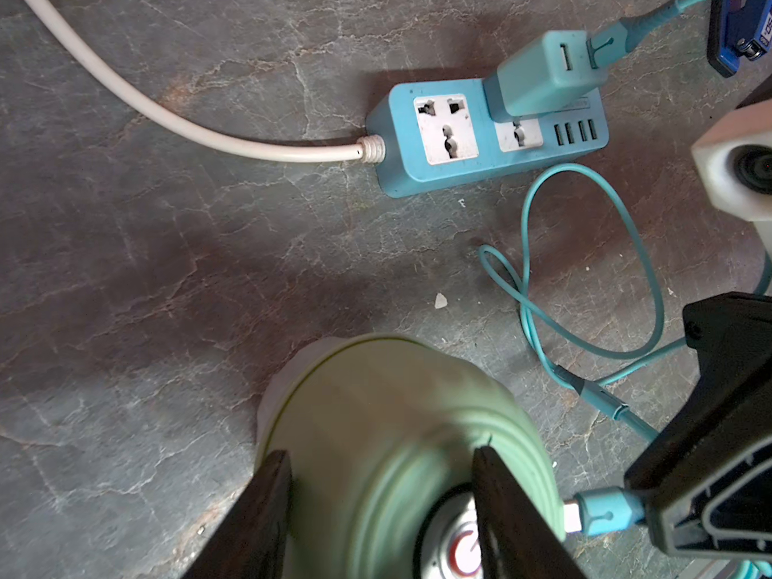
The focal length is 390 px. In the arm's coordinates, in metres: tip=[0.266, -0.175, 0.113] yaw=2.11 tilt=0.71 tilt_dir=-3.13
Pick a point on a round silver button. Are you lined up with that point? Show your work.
Round silver button: pixel (454, 554)
Spot straight below the gripper: (382, 468)
Error right in the image: about 0.014 m
Error up in the image: about -0.017 m
Image right, in the arm's axes = (cos(yaw), sin(yaw)) = (cos(2.11), sin(2.11)) = (-0.513, 0.858)
Image up, in the arm's axes = (-sin(yaw), cos(yaw)) = (-0.858, -0.513)
Move = error right * image right + error up * image up = 0.014 * (-0.513, 0.858) + (-0.017) * (-0.858, -0.513) = (0.007, 0.021) m
Goal = tip + move = (0.266, -0.175) + (0.007, 0.021) = (0.273, -0.154) m
Distance to move = sqrt(0.007^2 + 0.021^2) = 0.022 m
Lined up (within 0.02 m)? 0.022 >= 0.02, so no
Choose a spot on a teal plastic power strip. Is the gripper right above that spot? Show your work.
Teal plastic power strip: pixel (461, 147)
Spot straight below the gripper: (382, 468)
Error right in the image: about 0.079 m
Error up in the image: about 0.116 m
Image right, in the arm's axes = (cos(yaw), sin(yaw)) = (cos(2.11), sin(2.11)) = (-0.513, 0.858)
Image up, in the arm's axes = (-sin(yaw), cos(yaw)) = (-0.858, -0.513)
Move = error right * image right + error up * image up = 0.079 * (-0.513, 0.858) + 0.116 * (-0.858, -0.513) = (-0.140, 0.008) m
Goal = tip + move = (0.266, -0.175) + (-0.140, 0.008) = (0.126, -0.167) m
Distance to move = sqrt((-0.140)^2 + 0.008^2) = 0.140 m
Lined up (within 0.02 m)? 0.140 >= 0.02, so no
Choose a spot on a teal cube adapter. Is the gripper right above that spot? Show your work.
Teal cube adapter: pixel (545, 73)
Spot straight below the gripper: (382, 468)
Error right in the image: about 0.097 m
Error up in the image: about 0.137 m
Image right, in the arm's axes = (cos(yaw), sin(yaw)) = (cos(2.11), sin(2.11)) = (-0.513, 0.858)
Image up, in the arm's axes = (-sin(yaw), cos(yaw)) = (-0.858, -0.513)
Move = error right * image right + error up * image up = 0.097 * (-0.513, 0.858) + 0.137 * (-0.858, -0.513) = (-0.167, 0.013) m
Goal = tip + move = (0.266, -0.175) + (-0.167, 0.013) = (0.099, -0.162) m
Distance to move = sqrt((-0.167)^2 + 0.013^2) = 0.168 m
Lined up (within 0.02 m)? 0.168 >= 0.02, so no
